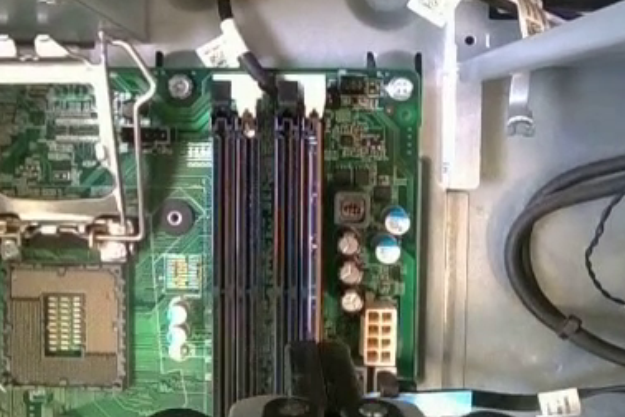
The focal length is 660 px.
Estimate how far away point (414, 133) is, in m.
0.215
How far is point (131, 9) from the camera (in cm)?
20.4
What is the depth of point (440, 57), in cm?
22.2
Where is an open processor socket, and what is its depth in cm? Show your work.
Location: (63, 328)
Endpoints: (67, 268), (67, 383)
Apparent span = 383 - 268 = 115 px
Actual span ≈ 3.9 cm
Depth = focal length * actual span / apparent span = 660 * 3.9 / 115 = 22.4 cm
